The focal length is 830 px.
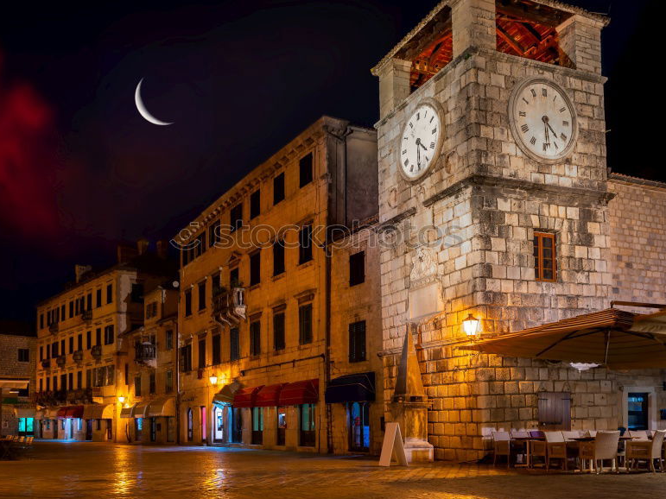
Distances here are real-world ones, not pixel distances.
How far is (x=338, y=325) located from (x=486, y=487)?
15.0 meters

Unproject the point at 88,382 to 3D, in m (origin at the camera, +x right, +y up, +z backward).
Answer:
(-17.60, -9.55, -59.52)

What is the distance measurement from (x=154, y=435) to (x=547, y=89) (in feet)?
115

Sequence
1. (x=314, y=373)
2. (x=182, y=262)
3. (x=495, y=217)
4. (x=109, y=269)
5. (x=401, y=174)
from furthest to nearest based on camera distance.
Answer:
(x=109, y=269) → (x=182, y=262) → (x=314, y=373) → (x=401, y=174) → (x=495, y=217)

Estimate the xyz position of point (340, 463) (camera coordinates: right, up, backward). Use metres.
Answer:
(0.20, -5.48, -21.33)

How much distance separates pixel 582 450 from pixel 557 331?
95.6 inches

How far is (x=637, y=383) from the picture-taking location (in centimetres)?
2341

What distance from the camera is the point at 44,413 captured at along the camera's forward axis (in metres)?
67.1

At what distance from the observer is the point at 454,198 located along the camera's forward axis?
69.7 ft

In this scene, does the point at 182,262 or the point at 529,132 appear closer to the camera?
the point at 529,132

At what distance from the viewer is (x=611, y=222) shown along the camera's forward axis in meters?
24.0

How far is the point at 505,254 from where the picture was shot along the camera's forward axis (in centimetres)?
2053

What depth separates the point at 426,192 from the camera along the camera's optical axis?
2278 centimetres

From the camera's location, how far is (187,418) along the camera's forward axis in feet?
143

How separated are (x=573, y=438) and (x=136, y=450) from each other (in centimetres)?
2259

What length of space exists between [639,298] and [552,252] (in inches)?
176

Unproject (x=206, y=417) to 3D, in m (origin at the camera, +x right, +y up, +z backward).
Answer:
(-6.14, -8.17, -40.35)

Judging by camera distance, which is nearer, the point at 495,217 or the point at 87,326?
the point at 495,217

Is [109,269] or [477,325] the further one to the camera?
[109,269]

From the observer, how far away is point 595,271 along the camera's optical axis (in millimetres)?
21850

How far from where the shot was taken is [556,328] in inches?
629

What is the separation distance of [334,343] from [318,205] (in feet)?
16.2

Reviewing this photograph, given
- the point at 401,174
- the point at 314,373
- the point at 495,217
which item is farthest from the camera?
the point at 314,373
